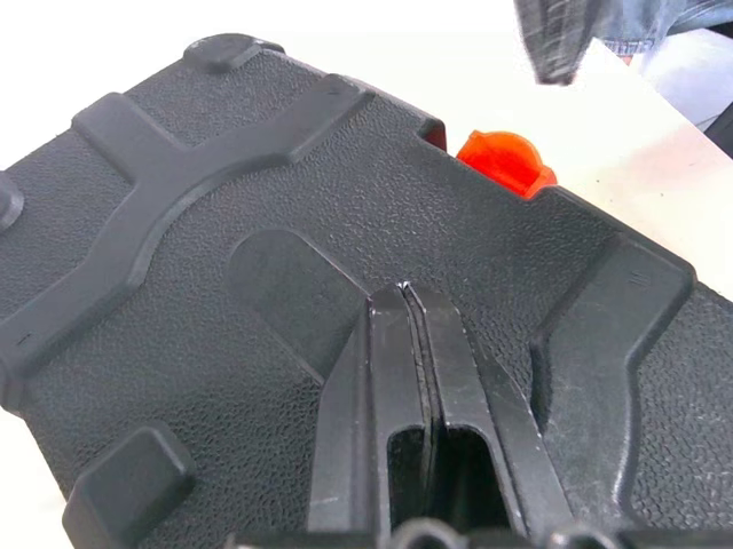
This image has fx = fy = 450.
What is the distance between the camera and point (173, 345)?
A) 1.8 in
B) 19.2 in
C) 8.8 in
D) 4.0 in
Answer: D
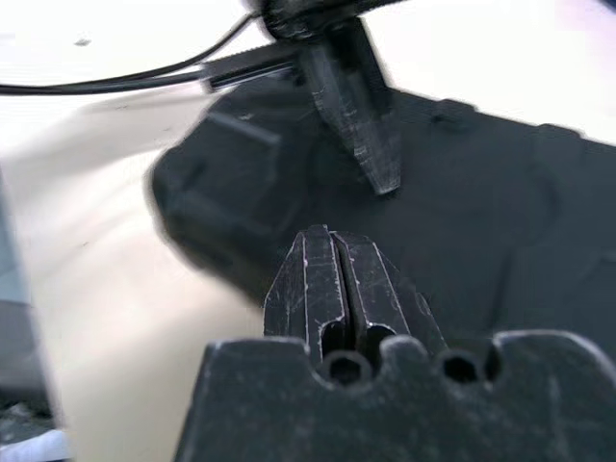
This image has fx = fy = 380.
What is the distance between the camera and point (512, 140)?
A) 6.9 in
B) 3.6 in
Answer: A
